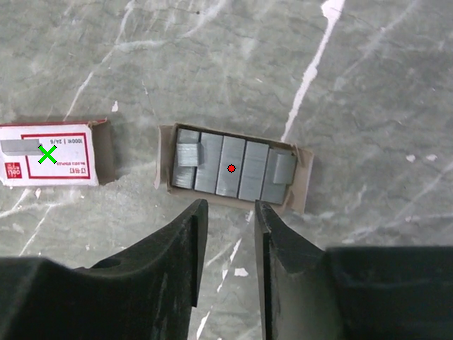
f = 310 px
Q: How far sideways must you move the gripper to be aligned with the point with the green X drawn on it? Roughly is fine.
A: 0.11 m left
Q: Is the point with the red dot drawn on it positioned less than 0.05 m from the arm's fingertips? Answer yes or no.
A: yes
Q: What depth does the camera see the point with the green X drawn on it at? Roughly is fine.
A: about 0.18 m
